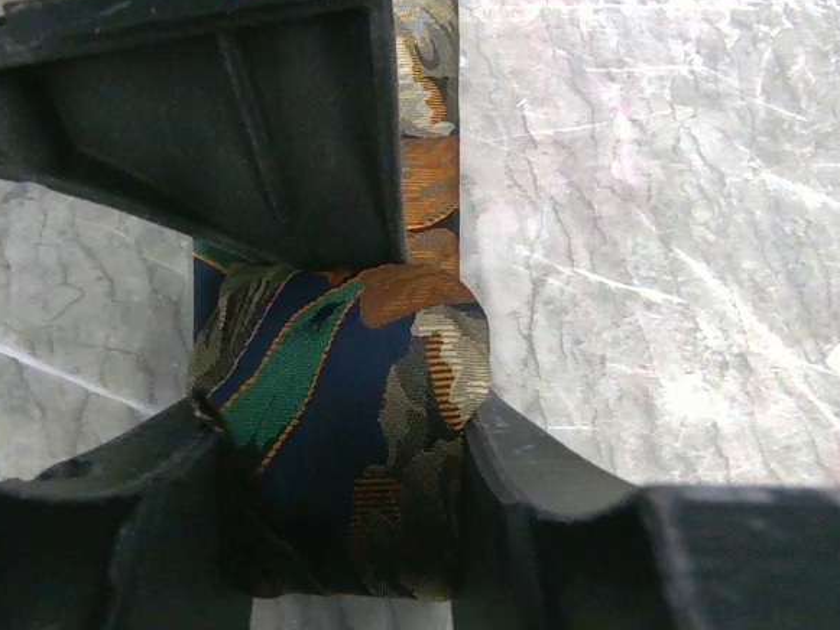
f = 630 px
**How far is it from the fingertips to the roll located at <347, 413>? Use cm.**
4.4 centimeters.

